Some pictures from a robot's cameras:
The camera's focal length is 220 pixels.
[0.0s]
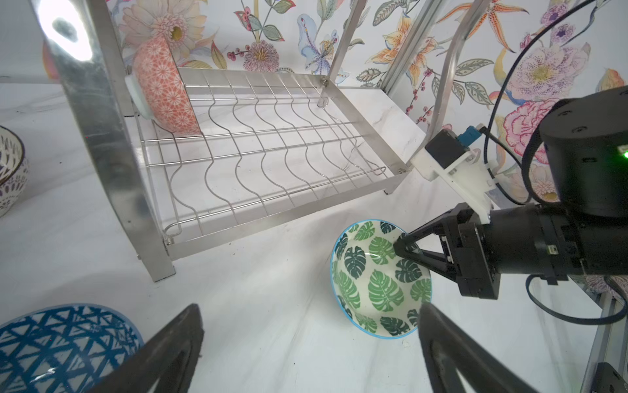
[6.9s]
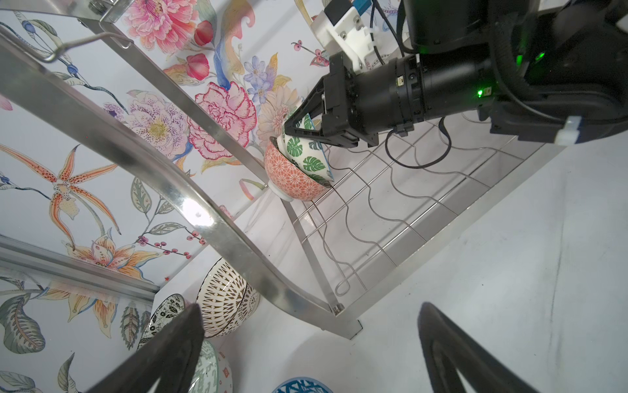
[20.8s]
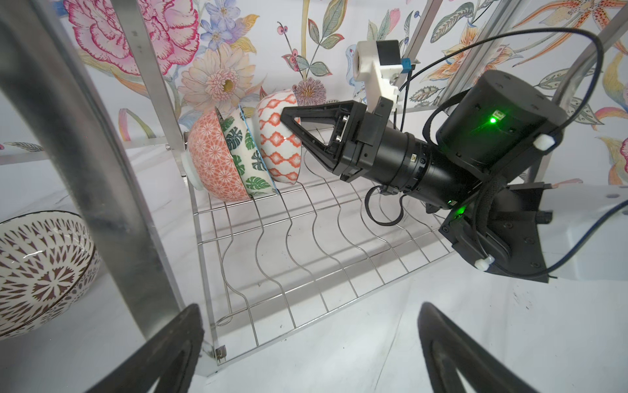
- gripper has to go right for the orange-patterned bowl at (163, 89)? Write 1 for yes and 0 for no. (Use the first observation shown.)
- 0
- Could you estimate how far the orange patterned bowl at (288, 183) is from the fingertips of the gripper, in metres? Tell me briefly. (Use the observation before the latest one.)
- 0.216 m.
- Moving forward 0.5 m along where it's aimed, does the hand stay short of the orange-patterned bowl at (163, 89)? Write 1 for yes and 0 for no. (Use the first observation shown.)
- 0
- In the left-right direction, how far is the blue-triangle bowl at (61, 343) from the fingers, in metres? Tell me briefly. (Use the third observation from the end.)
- Close to 0.192 m left.
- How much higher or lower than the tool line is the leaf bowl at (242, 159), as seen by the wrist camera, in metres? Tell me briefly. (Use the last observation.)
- Just 0.006 m up.
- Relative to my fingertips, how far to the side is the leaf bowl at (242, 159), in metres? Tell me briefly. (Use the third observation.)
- 0.073 m left, more or less.
